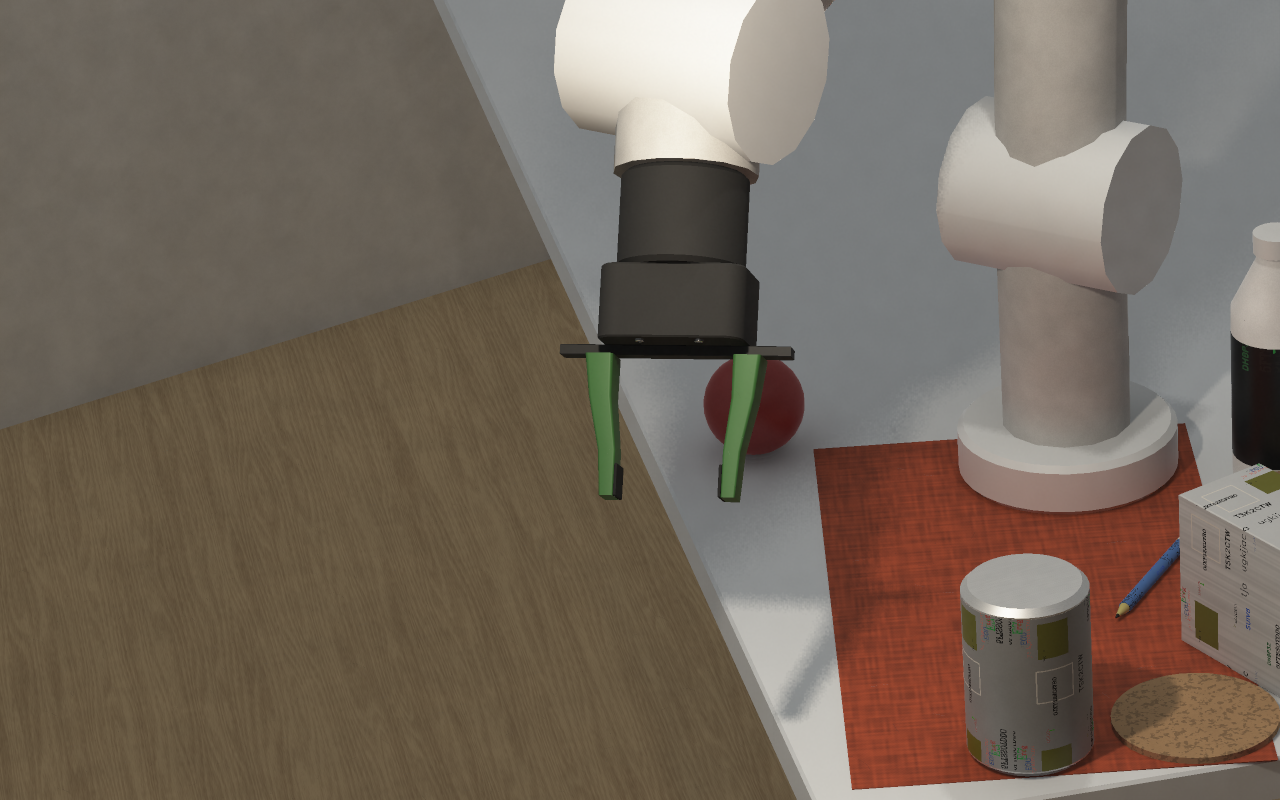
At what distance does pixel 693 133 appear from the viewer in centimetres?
259.2

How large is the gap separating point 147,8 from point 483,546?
2.461ft

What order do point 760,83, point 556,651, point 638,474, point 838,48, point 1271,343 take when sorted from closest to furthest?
point 760,83 < point 1271,343 < point 838,48 < point 556,651 < point 638,474

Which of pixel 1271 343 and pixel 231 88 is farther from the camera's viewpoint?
pixel 231 88

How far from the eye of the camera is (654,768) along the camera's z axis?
4506 millimetres

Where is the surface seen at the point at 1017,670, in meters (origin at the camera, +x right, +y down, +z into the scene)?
(0.214, 0.154, 2.634)

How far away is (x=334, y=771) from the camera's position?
454.3 centimetres

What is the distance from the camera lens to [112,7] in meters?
5.170

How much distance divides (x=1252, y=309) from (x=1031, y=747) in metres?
0.402

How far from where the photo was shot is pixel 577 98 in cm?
263.6

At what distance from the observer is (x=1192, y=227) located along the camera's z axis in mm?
3338

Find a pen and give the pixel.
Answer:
[1149, 579]

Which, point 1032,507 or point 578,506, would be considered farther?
point 578,506

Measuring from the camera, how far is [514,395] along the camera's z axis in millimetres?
5271

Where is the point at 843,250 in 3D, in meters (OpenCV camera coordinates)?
(0.147, -0.108, 3.344)

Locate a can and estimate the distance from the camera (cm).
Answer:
(1027, 664), 263.2 cm

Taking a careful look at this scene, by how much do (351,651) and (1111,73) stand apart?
2.034m

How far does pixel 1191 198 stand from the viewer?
3383 mm

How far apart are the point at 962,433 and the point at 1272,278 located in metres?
0.227
